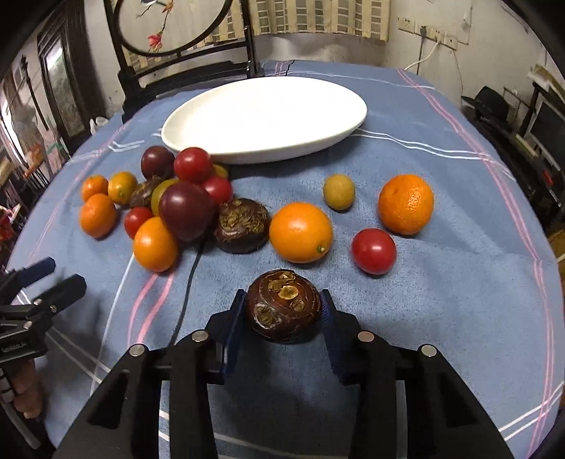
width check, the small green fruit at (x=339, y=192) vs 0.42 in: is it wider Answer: yes
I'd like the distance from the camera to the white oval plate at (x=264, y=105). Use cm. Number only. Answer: 27.9
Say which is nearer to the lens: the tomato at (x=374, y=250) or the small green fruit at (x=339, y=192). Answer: tomato
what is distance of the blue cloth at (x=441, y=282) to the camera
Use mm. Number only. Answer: 121
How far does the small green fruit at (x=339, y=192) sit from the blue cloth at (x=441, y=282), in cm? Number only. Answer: 10.1
